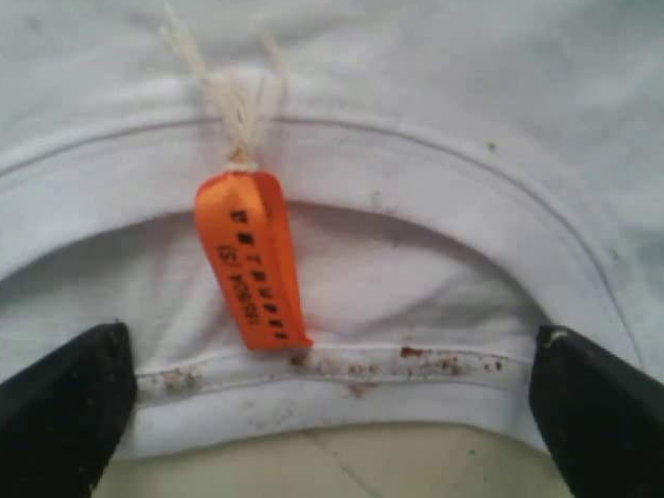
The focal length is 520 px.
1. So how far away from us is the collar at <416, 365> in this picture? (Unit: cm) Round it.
Roughly 14 centimeters
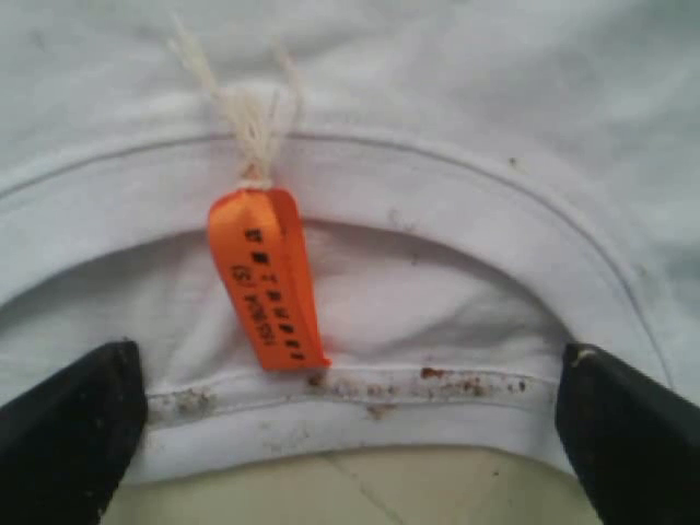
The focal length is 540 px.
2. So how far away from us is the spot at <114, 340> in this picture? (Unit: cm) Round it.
Roughly 12 centimeters
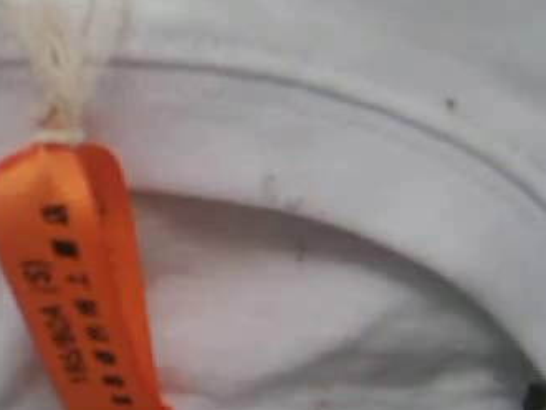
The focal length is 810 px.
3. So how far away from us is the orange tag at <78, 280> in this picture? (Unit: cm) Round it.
Roughly 10 centimeters
